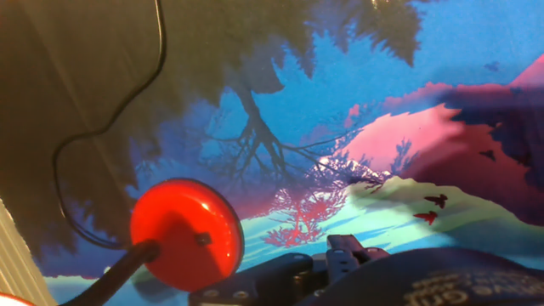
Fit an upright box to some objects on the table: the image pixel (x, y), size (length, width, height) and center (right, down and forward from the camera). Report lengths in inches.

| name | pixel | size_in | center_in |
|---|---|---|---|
| red round lamp | [198, 235] | [5.1, 5.1, 1.0] | [-3.9, 3.7, 17.9] |

